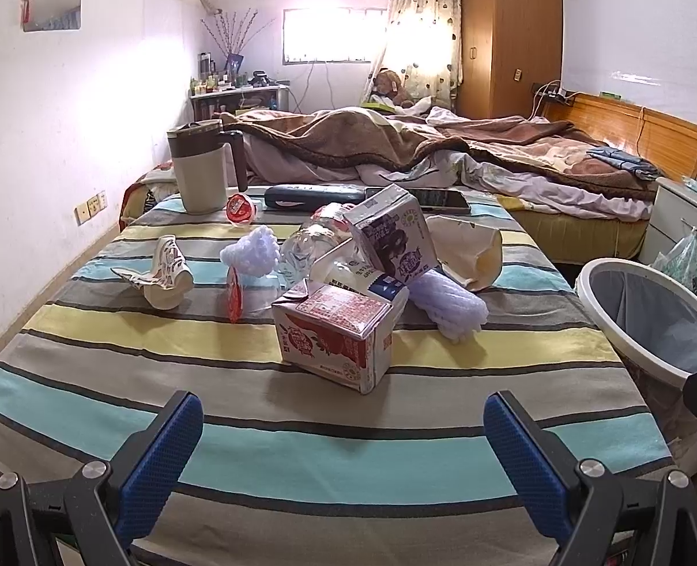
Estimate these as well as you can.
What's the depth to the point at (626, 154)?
982 millimetres
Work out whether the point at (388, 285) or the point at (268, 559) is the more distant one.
the point at (388, 285)
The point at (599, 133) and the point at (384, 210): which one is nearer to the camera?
the point at (384, 210)
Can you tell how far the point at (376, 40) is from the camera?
2446 millimetres
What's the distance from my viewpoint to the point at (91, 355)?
236 millimetres
